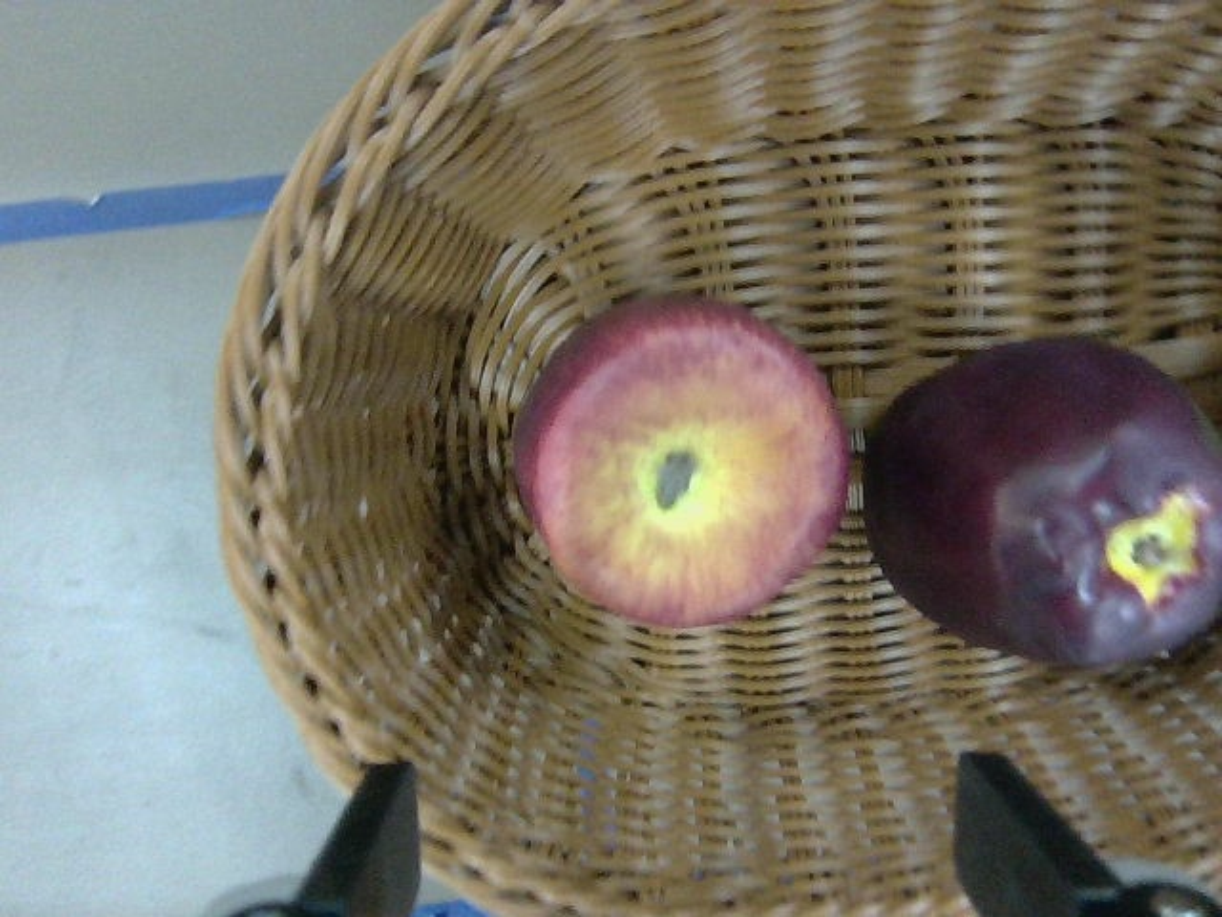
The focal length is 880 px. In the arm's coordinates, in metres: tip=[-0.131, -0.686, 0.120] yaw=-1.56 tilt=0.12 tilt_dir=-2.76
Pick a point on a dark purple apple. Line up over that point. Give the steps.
Dark purple apple: pixel (1041, 482)
Going straight down, the gripper lands at: (640, 584)
Offset right in the picture ≈ 0.079 m
Offset up in the picture ≈ 0.047 m
Picture right, in the arm's axes = (cos(yaw), sin(yaw)) = (cos(-1.56), sin(-1.56)) = (0.011, -1.000)
Picture up, in the arm's axes = (-sin(yaw), cos(yaw)) = (1.000, 0.011)
Move = offset right × picture right + offset up × picture up = 0.079 × (0.011, -1.000) + 0.047 × (1.000, 0.011) = (0.048, -0.078) m
New position = tip + move = (-0.131, -0.686) + (0.048, -0.078) = (-0.083, -0.764) m
Length of the move = √(0.048² + (-0.078)²) = 0.092 m
Lined up already (within 0.02 m)? 0.092 ≥ 0.02, so no
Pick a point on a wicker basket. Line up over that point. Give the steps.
Wicker basket: pixel (923, 182)
Going straight down, the gripper lands at: (640, 584)
Offset right in the picture ≈ 0.077 m
Offset up in the picture ≈ 0.112 m
Picture right, in the arm's axes = (cos(yaw), sin(yaw)) = (cos(-1.56), sin(-1.56)) = (0.011, -1.000)
Picture up, in the arm's axes = (-sin(yaw), cos(yaw)) = (1.000, 0.011)
Move = offset right × picture right + offset up × picture up = 0.077 × (0.011, -1.000) + 0.112 × (1.000, 0.011) = (0.113, -0.076) m
New position = tip + move = (-0.131, -0.686) + (0.113, -0.076) = (-0.018, -0.762) m
Length of the move = √(0.113² + (-0.076)²) = 0.136 m
Lined up already (within 0.02 m)? 0.136 ≥ 0.02, so no
